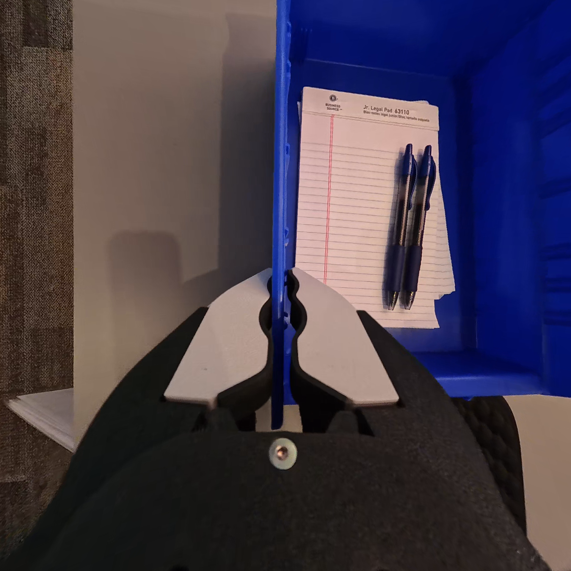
(1) What's the distance from my viewpoint to pixel x=558, y=271?
Solution: 17 cm
(2) Camera-to-blue bin at pixel x=509, y=216 range?
Solution: 20 cm
(3) Which is the closer of the two, pixel x=475, y=203 or pixel x=15, y=183?
Solution: pixel x=475, y=203
(4) distance camera pixel x=489, y=194
Solution: 21 cm
(5) What's the as-the-crow-flies distance from pixel x=15, y=183 to the blue bin at pixel x=509, y=216?
Solution: 133 cm
